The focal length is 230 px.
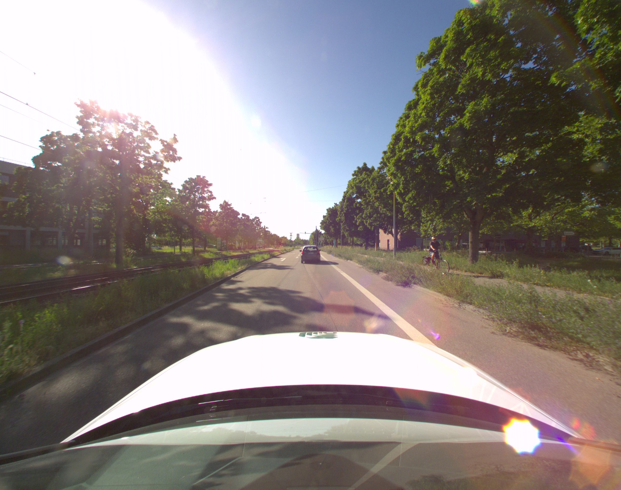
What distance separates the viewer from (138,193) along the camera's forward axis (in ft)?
61.6

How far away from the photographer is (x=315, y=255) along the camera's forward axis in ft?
62.0

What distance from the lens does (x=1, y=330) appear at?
3.30 meters

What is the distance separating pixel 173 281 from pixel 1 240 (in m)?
55.2

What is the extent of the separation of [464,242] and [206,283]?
69.0 meters

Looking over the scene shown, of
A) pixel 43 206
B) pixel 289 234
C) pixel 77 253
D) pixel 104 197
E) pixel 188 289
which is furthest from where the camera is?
pixel 289 234

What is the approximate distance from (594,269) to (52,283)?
28864 millimetres

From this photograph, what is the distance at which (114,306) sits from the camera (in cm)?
475

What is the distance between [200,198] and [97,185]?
520 inches

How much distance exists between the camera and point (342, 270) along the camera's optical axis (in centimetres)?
1388

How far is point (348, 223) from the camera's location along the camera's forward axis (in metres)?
35.2

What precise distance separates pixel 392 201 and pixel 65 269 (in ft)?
82.8

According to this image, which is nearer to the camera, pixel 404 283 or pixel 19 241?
pixel 404 283

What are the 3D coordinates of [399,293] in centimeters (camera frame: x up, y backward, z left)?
(-150, -715, -259)

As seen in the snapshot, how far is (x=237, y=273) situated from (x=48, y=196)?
94.4ft

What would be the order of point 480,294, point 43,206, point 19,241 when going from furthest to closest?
1. point 19,241
2. point 43,206
3. point 480,294

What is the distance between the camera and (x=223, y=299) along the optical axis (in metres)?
6.73

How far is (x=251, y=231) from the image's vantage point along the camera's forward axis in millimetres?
52353

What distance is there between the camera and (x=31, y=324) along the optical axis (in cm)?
329

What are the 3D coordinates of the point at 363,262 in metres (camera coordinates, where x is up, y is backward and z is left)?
(-1.26, -15.55, -3.22)

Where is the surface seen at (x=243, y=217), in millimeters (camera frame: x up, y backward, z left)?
(5873, -52114, 16020)

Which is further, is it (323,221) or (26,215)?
(323,221)

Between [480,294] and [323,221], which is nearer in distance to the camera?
[480,294]
